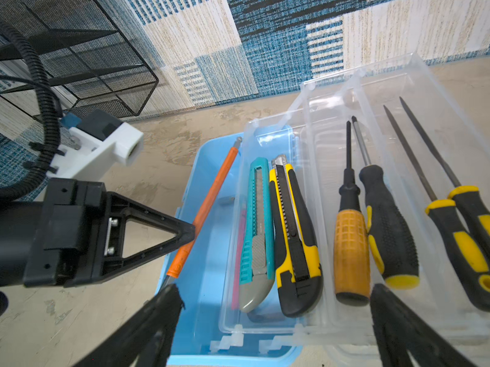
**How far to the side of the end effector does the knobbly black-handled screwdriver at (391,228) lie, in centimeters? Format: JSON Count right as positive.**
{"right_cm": 7.3}

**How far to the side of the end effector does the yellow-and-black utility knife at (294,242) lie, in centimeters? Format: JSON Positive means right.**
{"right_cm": 1.9}

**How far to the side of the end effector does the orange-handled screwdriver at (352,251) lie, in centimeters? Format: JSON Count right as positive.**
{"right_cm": 4.9}

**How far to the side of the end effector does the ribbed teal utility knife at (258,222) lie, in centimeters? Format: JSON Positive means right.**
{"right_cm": -1.5}

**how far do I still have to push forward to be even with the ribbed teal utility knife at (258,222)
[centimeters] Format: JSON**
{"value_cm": 11.1}

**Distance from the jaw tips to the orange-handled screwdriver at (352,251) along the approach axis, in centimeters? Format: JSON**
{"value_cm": 3.5}

